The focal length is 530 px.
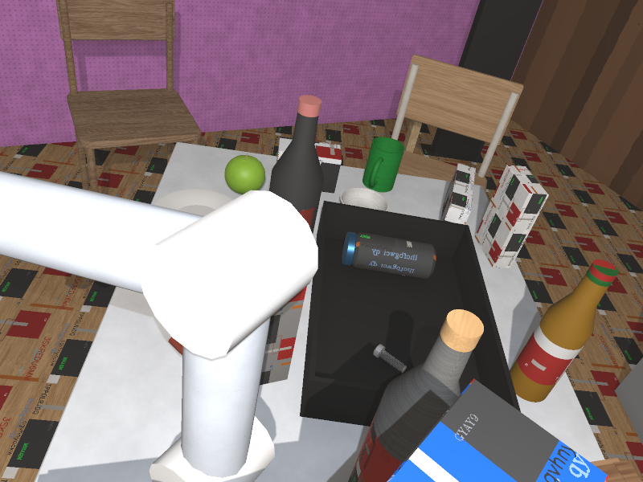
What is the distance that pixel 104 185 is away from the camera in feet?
8.053

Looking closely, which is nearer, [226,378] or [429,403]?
[226,378]

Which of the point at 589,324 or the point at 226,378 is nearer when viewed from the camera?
the point at 226,378

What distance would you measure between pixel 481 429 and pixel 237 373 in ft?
0.610

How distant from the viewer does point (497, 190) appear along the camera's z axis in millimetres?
975

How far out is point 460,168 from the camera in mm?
1077

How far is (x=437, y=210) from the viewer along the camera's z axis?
1106 millimetres

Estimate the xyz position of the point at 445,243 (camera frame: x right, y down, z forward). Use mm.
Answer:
(224, 4, 962)

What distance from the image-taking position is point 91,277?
35.1 centimetres

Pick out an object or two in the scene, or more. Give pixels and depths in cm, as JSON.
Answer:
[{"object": "mug", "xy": [382, 164], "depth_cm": 108.0}, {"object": "bottle", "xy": [417, 400], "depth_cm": 45.6}, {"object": "bolt", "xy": [389, 357], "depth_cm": 75.3}]

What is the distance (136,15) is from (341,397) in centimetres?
191.1

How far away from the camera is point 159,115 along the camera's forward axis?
6.927ft

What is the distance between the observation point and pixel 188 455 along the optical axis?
0.441 m

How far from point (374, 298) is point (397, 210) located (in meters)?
0.276

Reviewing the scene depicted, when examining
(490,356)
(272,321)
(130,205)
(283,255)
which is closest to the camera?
(283,255)

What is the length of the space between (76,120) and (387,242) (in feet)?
5.110

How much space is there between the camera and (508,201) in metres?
0.940

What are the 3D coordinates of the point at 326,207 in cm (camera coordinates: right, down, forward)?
(0.9, -5.7, 91.1)
